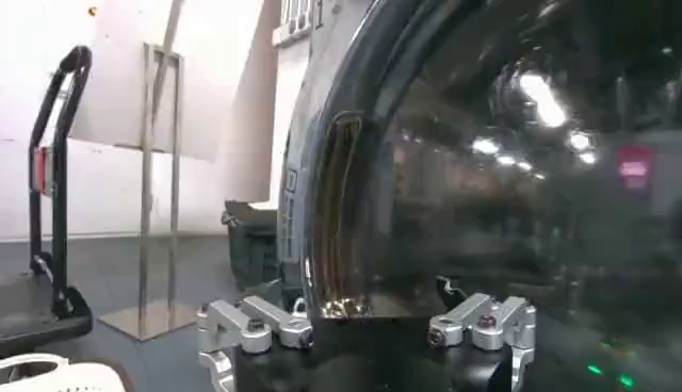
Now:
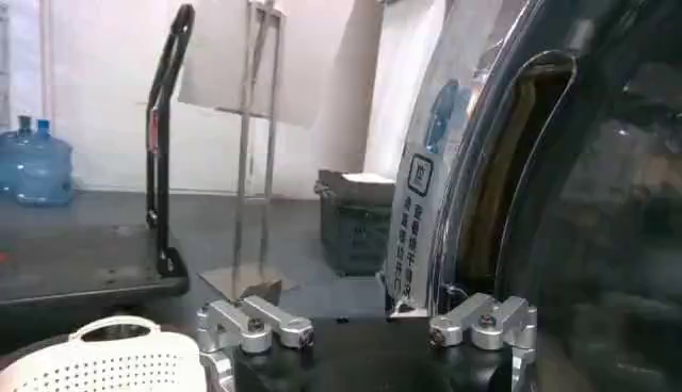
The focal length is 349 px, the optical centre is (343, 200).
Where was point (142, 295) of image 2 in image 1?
[36, 340]
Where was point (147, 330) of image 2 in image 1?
[53, 366]
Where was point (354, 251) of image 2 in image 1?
[266, 276]
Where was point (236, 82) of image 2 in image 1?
[135, 119]
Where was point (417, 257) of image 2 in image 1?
[289, 231]
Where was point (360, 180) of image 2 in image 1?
[267, 208]
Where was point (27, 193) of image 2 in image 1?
out of view
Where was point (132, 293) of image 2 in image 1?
[24, 340]
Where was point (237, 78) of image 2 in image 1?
[136, 114]
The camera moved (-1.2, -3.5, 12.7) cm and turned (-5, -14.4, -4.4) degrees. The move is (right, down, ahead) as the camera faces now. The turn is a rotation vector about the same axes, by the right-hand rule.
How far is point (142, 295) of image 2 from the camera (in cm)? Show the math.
Match in image 1: (36, 340)
Lens distortion: small
With the camera's turn undone = (36, 340) rotated by (5, 14.4, 4.4) degrees = (164, 270)
Shift in y = 270 − 295 = -25 px
Pixels from centre = 270 − 200 = 70 px
Depth = (focal length × move down − pixels from centre × move ahead) / shift = (349 × (-3.5) − 70 × 12.7) / (-25) = (-1221.5 − 889) / (-25) = -2110.5 / (-25) = 84.4 cm
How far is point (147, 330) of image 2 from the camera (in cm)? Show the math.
Match in image 1: (53, 366)
Lens distortion: small
With the camera's turn undone = (53, 366) rotated by (5, 14.4, 4.4) degrees = (176, 293)
Shift in y = 293 − 330 = -37 px
Pixels from centre = 293 − 200 = 93 px
Depth = (focal length × move down − pixels from centre × move ahead) / shift = (349 × (-3.5) − 93 × 12.7) / (-37) = (-1221.5 − 1181.1) / (-37) = -2402.6 / (-37) = 64.9 cm
